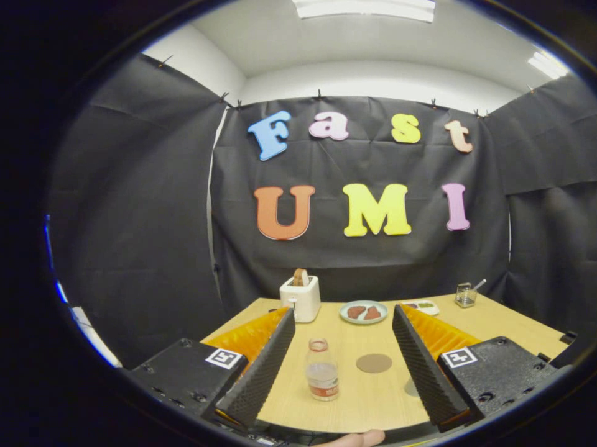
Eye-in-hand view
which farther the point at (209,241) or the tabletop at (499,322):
point at (209,241)
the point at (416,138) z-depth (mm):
963
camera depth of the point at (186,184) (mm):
917
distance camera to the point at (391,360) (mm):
380
